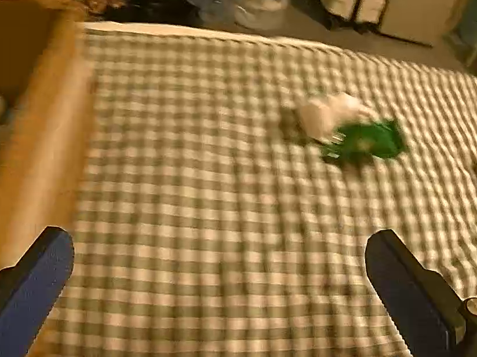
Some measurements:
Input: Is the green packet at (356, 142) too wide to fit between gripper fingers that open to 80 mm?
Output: No.
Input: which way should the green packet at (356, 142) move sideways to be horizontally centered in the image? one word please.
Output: left
